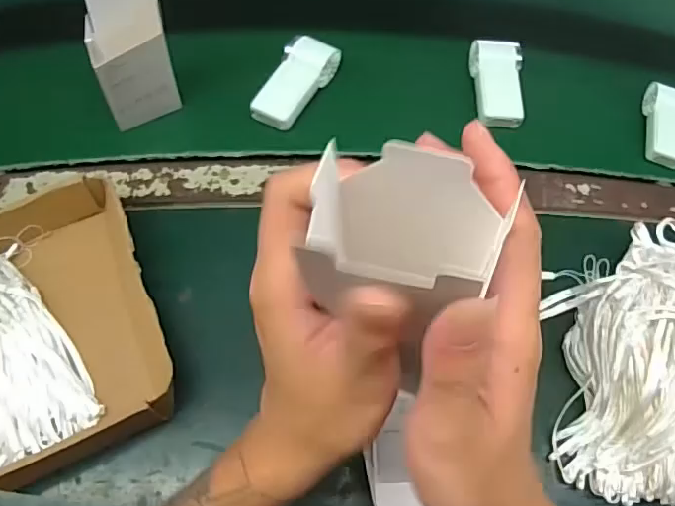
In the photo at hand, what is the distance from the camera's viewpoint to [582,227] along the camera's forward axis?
506 millimetres

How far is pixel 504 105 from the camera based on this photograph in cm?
54.1

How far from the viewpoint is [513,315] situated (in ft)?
0.70

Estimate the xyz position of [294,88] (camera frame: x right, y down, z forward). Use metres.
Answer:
(-0.043, -0.147, 0.532)

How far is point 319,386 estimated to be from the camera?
22.9 centimetres

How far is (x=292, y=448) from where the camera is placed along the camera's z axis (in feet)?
0.83

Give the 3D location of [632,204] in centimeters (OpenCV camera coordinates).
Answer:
(26.9, -5.2, 51.8)

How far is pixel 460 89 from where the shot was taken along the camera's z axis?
1.872 ft

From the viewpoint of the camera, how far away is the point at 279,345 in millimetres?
237

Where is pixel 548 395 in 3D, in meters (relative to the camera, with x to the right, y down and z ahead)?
(0.163, 0.110, 0.445)

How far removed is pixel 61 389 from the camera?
428mm

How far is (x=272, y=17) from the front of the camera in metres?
0.65
